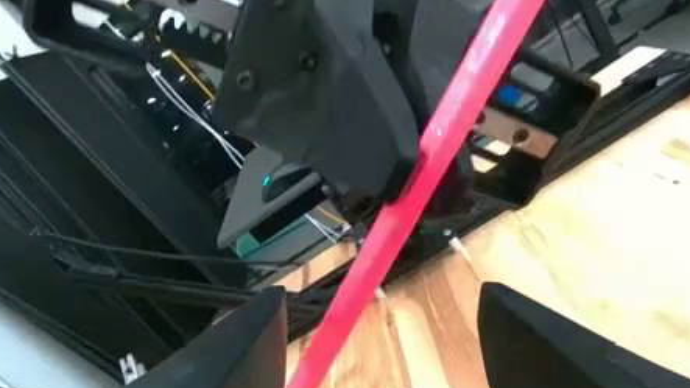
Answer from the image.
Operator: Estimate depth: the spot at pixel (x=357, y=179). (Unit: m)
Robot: 0.108 m, roughly.
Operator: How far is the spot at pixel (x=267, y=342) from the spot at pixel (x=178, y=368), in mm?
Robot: It's about 17 mm.
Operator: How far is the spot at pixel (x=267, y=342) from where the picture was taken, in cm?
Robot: 8.1 cm or so.
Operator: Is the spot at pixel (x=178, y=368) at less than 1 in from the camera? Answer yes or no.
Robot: no
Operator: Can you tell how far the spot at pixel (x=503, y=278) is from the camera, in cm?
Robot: Somewhere near 49.4 cm.
